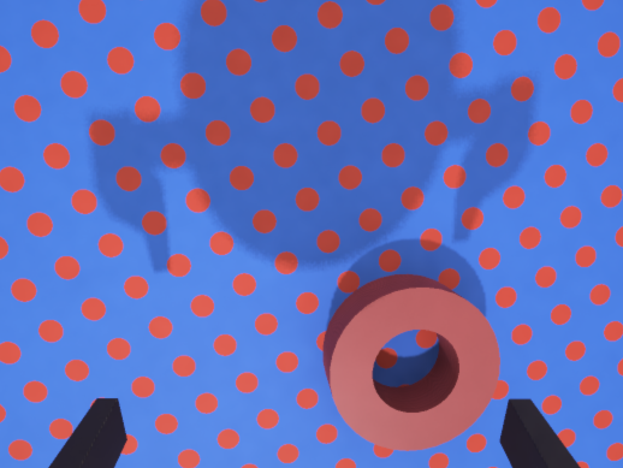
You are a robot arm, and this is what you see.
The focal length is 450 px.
Operator: How far is the spot at (366, 369) from me, looking through this camera? Answer in metres. Digits only.
Robot: 0.158
Operator: depth of the spot at (310, 434)
Answer in metres. Digits only.
Robot: 0.181
Operator: camera to the spot at (52, 187) distance pls
Answer in metres. Digits only.
Robot: 0.155
